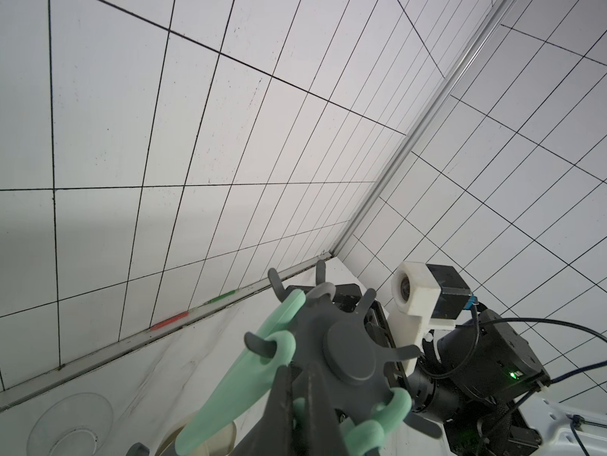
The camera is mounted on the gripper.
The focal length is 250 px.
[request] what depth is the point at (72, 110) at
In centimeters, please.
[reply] approximately 22.2 centimeters
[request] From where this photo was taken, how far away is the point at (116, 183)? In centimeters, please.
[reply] approximately 28.8 centimeters
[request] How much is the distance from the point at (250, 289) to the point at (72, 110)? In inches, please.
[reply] approximately 19.4 inches
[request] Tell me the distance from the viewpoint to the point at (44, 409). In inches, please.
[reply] approximately 13.0 inches
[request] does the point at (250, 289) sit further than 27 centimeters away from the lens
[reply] yes
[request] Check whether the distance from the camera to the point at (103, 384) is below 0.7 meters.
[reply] yes
